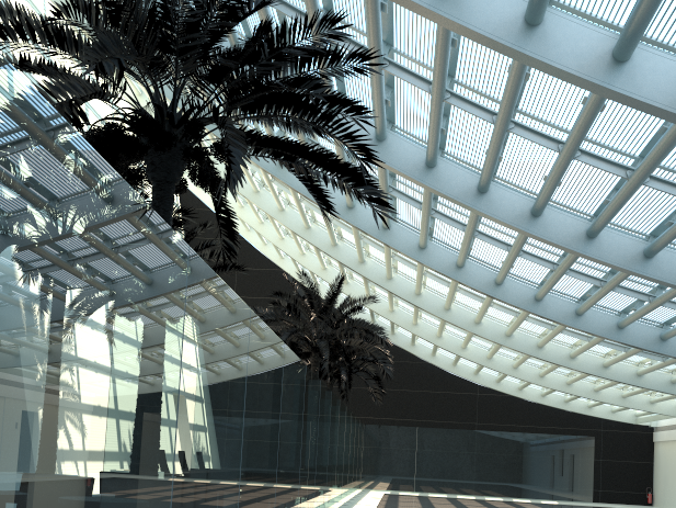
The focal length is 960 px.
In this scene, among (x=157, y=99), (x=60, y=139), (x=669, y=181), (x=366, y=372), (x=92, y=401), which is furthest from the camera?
(x=366, y=372)

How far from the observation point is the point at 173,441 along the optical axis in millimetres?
6565

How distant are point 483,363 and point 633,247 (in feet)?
59.9

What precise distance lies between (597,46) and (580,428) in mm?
31498

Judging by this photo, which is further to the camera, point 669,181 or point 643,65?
point 669,181

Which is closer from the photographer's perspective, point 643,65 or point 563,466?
point 643,65

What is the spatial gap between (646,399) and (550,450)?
6.10m

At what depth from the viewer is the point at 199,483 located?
7.46m

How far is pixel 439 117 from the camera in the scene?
14.0 metres

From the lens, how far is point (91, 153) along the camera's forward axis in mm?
4780

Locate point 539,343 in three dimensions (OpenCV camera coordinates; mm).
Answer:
(5704, 2562, 27085)

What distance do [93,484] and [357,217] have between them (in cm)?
1771

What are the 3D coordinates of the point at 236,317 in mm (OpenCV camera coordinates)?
(-949, 595, 8867)

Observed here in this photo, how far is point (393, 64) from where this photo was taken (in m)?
13.5

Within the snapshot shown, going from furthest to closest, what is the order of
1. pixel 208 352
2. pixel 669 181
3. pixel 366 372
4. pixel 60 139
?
1. pixel 366 372
2. pixel 669 181
3. pixel 208 352
4. pixel 60 139

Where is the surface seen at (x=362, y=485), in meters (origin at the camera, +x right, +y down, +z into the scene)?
(0.99, 9.37, 38.01)

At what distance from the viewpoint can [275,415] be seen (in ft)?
38.7

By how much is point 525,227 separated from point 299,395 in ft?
15.3

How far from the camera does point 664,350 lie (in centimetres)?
2126

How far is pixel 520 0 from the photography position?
401 inches

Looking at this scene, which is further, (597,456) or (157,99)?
(597,456)

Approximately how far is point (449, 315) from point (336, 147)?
10798 mm

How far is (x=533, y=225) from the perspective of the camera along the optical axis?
15.9 meters
